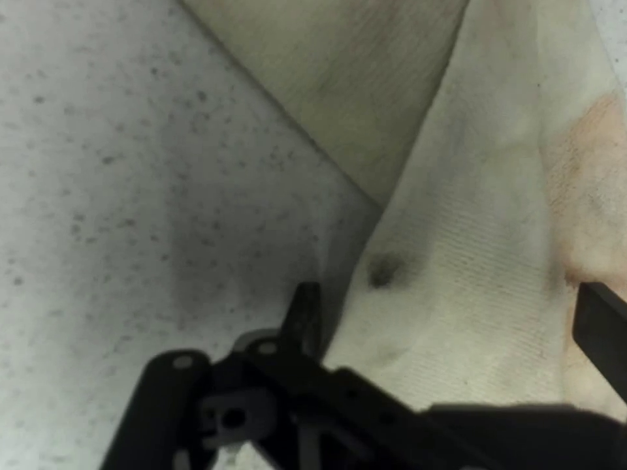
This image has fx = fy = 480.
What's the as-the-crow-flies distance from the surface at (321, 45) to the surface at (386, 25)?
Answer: Around 25 mm.
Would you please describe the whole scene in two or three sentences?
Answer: A pale, cream-coloured cloth with folds and several stains lies on a light grey speckled surface. Black gripper parts reach in from the bottom and right edges of the view. The picture is slightly blurry, and the left side is mostly bare surface.
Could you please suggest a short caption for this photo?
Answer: Stained cloth beneath a robot gripper
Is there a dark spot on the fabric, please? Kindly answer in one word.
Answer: Yes
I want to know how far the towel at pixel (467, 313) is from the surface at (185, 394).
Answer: Around 116 mm.
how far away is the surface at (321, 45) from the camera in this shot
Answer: That's 146 mm.
